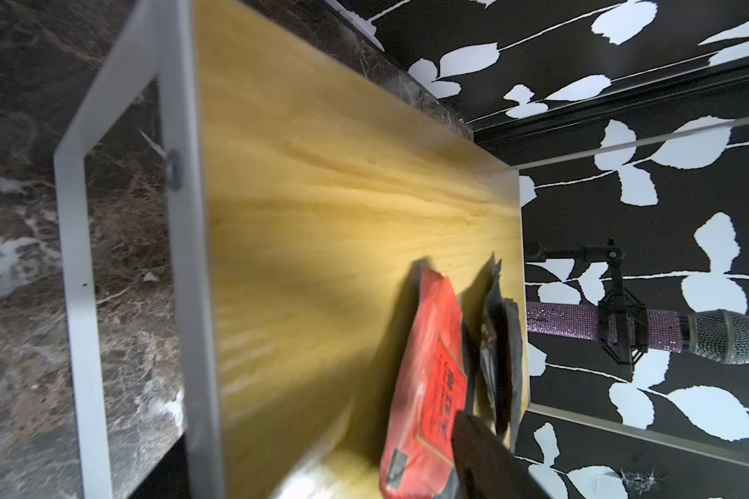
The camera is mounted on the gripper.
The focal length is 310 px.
How far off is the microphone from the hand's fingertips (cm)? Roughly is fine. Leave out the unit.
Answer: 42
